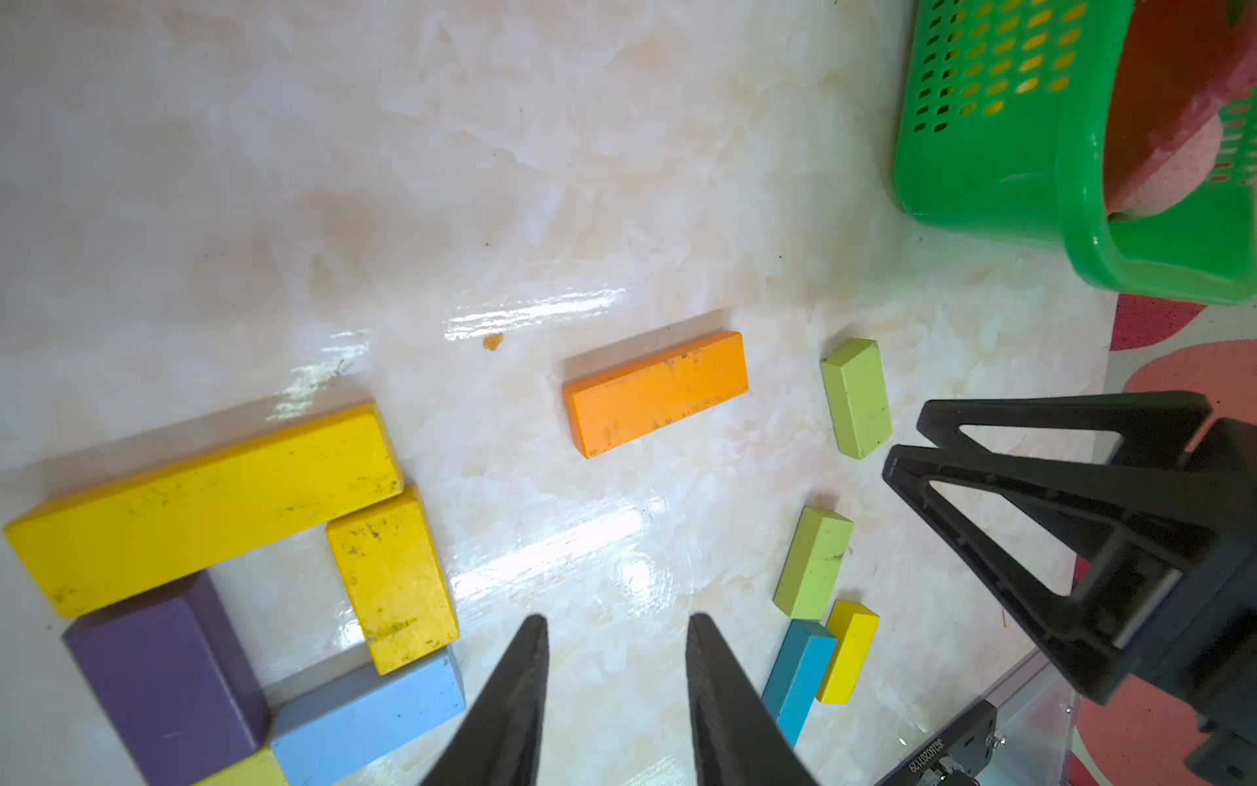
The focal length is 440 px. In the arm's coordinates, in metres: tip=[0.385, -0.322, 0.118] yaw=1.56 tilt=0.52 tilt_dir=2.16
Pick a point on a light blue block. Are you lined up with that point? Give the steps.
Light blue block: at (351, 722)
Going straight down, the gripper lands at: (518, 472)
Error right in the picture ≈ -0.067 m
Error up in the picture ≈ -0.076 m
Picture right, in the arm's axes = (cos(yaw), sin(yaw)) = (cos(1.56), sin(1.56)) = (0.011, 1.000)
Picture up, in the arm's axes = (-sin(yaw), cos(yaw)) = (-1.000, 0.011)
Move = error right × picture right + error up × picture up = -0.067 × (0.011, 1.000) + (-0.076) × (-1.000, 0.011) = (0.075, -0.068) m
Target = tip + move = (0.385, -0.322) + (0.075, -0.068) = (0.460, -0.390) m
Length of the move = √(0.075² + (-0.068)²) = 0.101 m
Lined up (within 0.02 m)? 0.101 ≥ 0.02, so no
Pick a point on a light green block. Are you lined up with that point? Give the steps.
Light green block: at (853, 367)
Going straight down, the gripper lands at: (518, 472)
Error right in the picture ≈ 0.179 m
Error up in the picture ≈ 0.033 m
Picture right, in the arm's axes = (cos(yaw), sin(yaw)) = (cos(1.56), sin(1.56)) = (0.011, 1.000)
Picture up, in the arm's axes = (-sin(yaw), cos(yaw)) = (-1.000, 0.011)
Move = error right × picture right + error up × picture up = 0.179 × (0.011, 1.000) + 0.033 × (-1.000, 0.011) = (-0.031, 0.179) m
Target = tip + move = (0.385, -0.322) + (-0.031, 0.179) = (0.354, -0.143) m
Length of the move = √((-0.031)² + 0.179²) = 0.182 m
Lined up (within 0.02 m)? 0.182 ≥ 0.02, so no
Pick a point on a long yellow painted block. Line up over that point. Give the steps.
Long yellow painted block: at (102, 544)
Going straight down, the gripper lands at: (518, 472)
Error right in the picture ≈ -0.119 m
Error up in the picture ≈ 0.004 m
Picture right, in the arm's axes = (cos(yaw), sin(yaw)) = (cos(1.56), sin(1.56)) = (0.011, 1.000)
Picture up, in the arm's axes = (-sin(yaw), cos(yaw)) = (-1.000, 0.011)
Move = error right × picture right + error up × picture up = -0.119 × (0.011, 1.000) + 0.004 × (-1.000, 0.011) = (-0.005, -0.119) m
Target = tip + move = (0.385, -0.322) + (-0.005, -0.119) = (0.380, -0.441) m
Length of the move = √((-0.005)² + (-0.119)²) = 0.119 m
Lined up to begin with (within 0.02 m)? 0.119 ≥ 0.02, so no
